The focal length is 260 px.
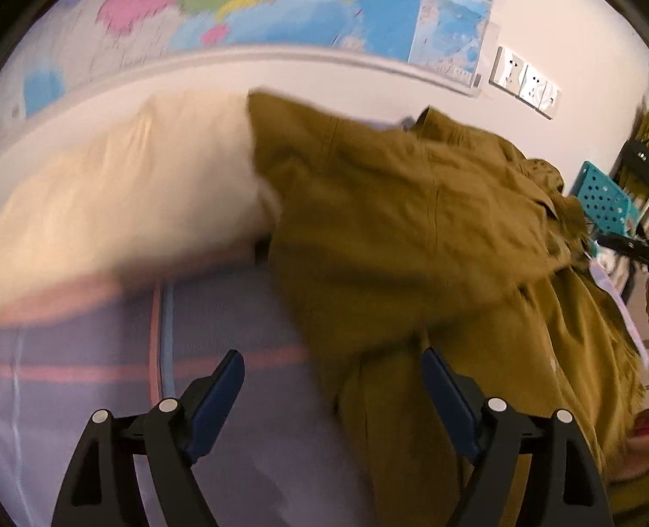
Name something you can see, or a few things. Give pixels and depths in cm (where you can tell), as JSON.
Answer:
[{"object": "teal perforated crate", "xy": [600, 193]}, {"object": "large mustard-brown coat", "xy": [416, 226]}, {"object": "purple striped sheet", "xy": [228, 330], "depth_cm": 14.9}, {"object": "map poster", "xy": [287, 17]}]

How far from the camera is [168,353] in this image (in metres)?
0.132

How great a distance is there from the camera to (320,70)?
30.9cm

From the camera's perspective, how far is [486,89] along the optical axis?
0.340 meters

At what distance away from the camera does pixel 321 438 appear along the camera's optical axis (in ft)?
0.381

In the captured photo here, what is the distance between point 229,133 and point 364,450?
216 millimetres

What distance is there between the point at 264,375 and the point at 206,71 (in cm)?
39.0

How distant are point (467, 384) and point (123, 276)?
0.209m

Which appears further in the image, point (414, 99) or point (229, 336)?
point (414, 99)

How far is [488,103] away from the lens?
1.182 feet

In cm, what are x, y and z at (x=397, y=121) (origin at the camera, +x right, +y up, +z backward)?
(11.7, 23.5, -37.6)

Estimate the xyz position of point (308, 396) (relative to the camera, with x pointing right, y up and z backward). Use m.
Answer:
(-0.009, -0.073, -0.131)

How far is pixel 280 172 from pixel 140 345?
0.492ft

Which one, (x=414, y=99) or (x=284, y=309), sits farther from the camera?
(x=414, y=99)

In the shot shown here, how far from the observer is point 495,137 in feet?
0.999

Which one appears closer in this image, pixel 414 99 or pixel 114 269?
pixel 114 269

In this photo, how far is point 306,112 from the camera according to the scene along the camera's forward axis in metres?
0.192

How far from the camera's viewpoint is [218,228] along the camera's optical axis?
167mm
